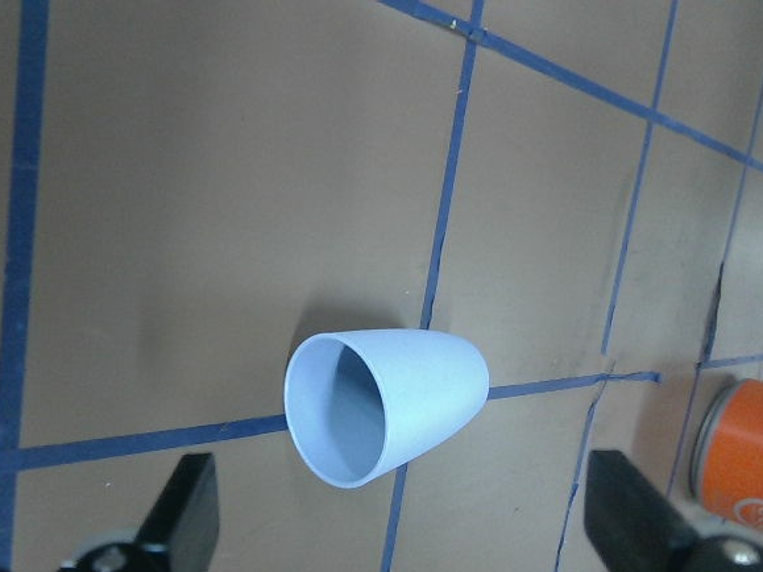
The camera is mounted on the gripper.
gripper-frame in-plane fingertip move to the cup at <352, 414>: left by 18 millimetres, down by 61 millimetres
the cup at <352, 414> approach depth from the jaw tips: 193 millimetres
